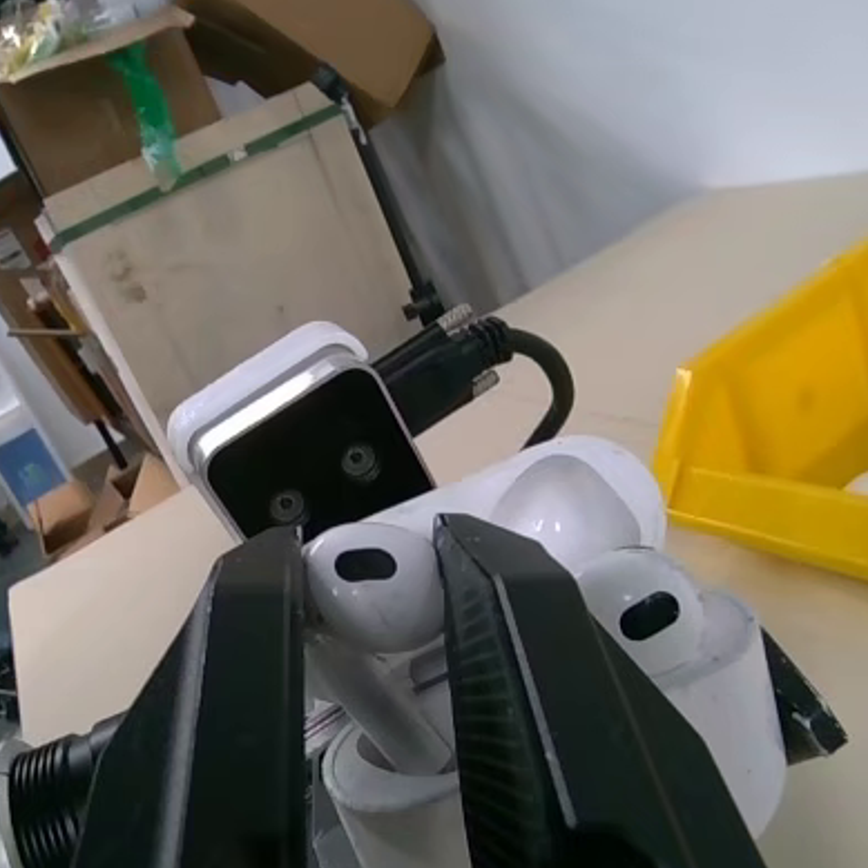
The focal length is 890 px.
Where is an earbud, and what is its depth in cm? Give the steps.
Location: (373, 581)
Endpoints: (364, 522), (385, 652)
Size in pixels = √((385 − 364)² + (652 − 522)²) = 132 px
Physical size ≈ 1.5 cm
Depth = focal length × physical size / size in pixels = 890 × 1.5 / 132 = 10.1 cm
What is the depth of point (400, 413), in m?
0.195
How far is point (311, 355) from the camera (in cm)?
18.4
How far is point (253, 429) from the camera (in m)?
0.178
